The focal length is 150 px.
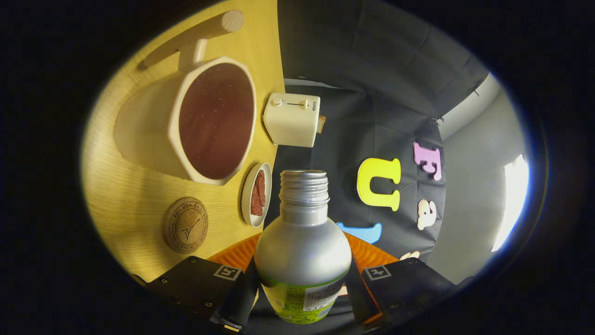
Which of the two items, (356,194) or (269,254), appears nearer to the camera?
(269,254)

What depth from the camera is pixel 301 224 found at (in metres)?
0.084

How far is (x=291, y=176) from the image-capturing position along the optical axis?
0.086 m

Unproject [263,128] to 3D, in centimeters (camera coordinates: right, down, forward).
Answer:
(-11.5, -15.5, 43.2)

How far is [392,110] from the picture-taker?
2.790ft

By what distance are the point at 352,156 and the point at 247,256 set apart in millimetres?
747

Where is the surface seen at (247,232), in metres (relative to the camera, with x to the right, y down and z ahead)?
(-0.142, 0.177, 0.351)

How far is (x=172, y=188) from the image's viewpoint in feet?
0.393

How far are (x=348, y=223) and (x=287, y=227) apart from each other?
0.690 m

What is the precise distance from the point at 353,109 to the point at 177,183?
94.3 cm

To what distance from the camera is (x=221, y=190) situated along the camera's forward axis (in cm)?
23.0

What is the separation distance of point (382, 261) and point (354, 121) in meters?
0.871

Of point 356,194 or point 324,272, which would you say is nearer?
point 324,272

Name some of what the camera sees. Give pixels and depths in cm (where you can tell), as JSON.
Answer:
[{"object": "round cork coaster", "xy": [185, 224], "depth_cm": 13.1}, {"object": "silver bottle", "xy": [302, 246], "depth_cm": 7.6}, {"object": "small white dish", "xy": [256, 194], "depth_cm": 34.7}, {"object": "cream toaster", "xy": [292, 119], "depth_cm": 37.2}, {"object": "large cream cup", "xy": [195, 123]}, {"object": "wooden table", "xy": [125, 195]}]

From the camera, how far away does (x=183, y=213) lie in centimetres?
13.0

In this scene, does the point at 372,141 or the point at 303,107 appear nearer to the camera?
the point at 303,107

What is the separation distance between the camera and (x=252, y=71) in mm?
258

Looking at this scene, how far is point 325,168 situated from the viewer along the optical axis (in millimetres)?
725
